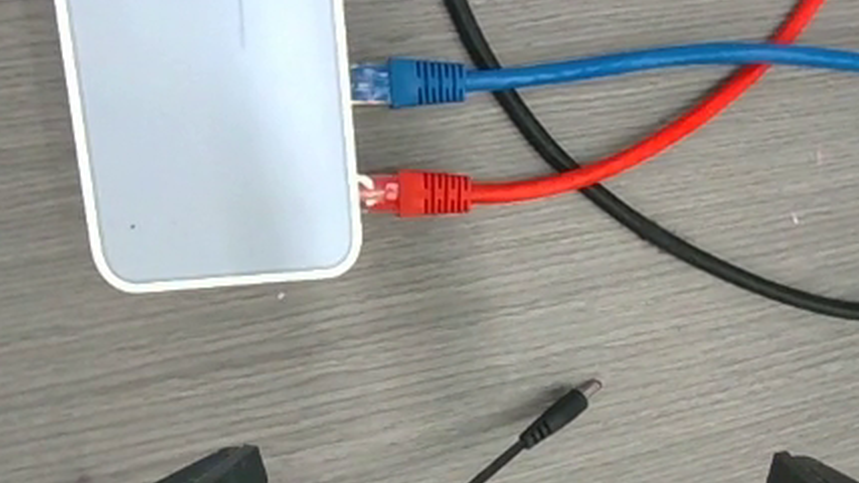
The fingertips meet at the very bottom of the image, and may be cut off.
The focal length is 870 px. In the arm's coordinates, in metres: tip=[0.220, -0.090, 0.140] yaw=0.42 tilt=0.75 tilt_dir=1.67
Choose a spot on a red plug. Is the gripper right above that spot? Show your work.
Red plug: pixel (425, 194)
Where the gripper would land: (401, 350)
Offset right in the image: about 0.005 m
Offset up in the image: about 0.049 m
Image right, in the arm's axes = (cos(yaw), sin(yaw)) = (cos(0.42), sin(0.42)) = (0.913, 0.408)
Image up, in the arm's axes = (-sin(yaw), cos(yaw)) = (-0.408, 0.913)
Move = offset right * image right + offset up * image up = 0.005 * (0.913, 0.408) + 0.049 * (-0.408, 0.913) = (-0.015, 0.047) m
New position = tip + move = (0.220, -0.090) + (-0.015, 0.047) = (0.205, -0.043) m
Length of the move = sqrt((-0.015)^2 + 0.047^2) = 0.049 m
Lined up (within 0.02 m)? 0.049 >= 0.02, so no
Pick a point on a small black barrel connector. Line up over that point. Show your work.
Small black barrel connector: pixel (560, 415)
Where the gripper would land: (401, 350)
Offset right in the image: about 0.048 m
Offset up in the image: about -0.022 m
Image right, in the arm's axes = (cos(yaw), sin(yaw)) = (cos(0.42), sin(0.42)) = (0.913, 0.408)
Image up, in the arm's axes = (-sin(yaw), cos(yaw)) = (-0.408, 0.913)
Move = offset right * image right + offset up * image up = 0.048 * (0.913, 0.408) + (-0.022) * (-0.408, 0.913) = (0.053, -0.001) m
New position = tip + move = (0.220, -0.090) + (0.053, -0.001) = (0.273, -0.091) m
Length of the move = sqrt(0.053^2 + (-0.001)^2) = 0.053 m
Lined up before the move (within 0.02 m)? 0.053 >= 0.02, so no
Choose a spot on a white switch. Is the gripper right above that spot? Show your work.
White switch: pixel (212, 79)
Where the gripper would land: (401, 350)
Offset right in the image: about -0.051 m
Offset up in the image: about 0.077 m
Image right, in the arm's axes = (cos(yaw), sin(yaw)) = (cos(0.42), sin(0.42)) = (0.913, 0.408)
Image up, in the arm's axes = (-sin(yaw), cos(yaw)) = (-0.408, 0.913)
Move = offset right * image right + offset up * image up = -0.051 * (0.913, 0.408) + 0.077 * (-0.408, 0.913) = (-0.078, 0.049) m
New position = tip + move = (0.220, -0.090) + (-0.078, 0.049) = (0.142, -0.041) m
Length of the move = sqrt((-0.078)^2 + 0.049^2) = 0.092 m
Lined up (within 0.02 m)? 0.092 >= 0.02, so no
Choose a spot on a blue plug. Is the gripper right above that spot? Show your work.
Blue plug: pixel (413, 83)
Where the gripper would land: (401, 350)
Offset right in the image: about 0.002 m
Offset up in the image: about 0.079 m
Image right, in the arm's axes = (cos(yaw), sin(yaw)) = (cos(0.42), sin(0.42)) = (0.913, 0.408)
Image up, in the arm's axes = (-sin(yaw), cos(yaw)) = (-0.408, 0.913)
Move = offset right * image right + offset up * image up = 0.002 * (0.913, 0.408) + 0.079 * (-0.408, 0.913) = (-0.030, 0.073) m
New position = tip + move = (0.220, -0.090) + (-0.030, 0.073) = (0.190, -0.017) m
Length of the move = sqrt((-0.030)^2 + 0.073^2) = 0.079 m
Lined up (within 0.02 m)? 0.079 >= 0.02, so no
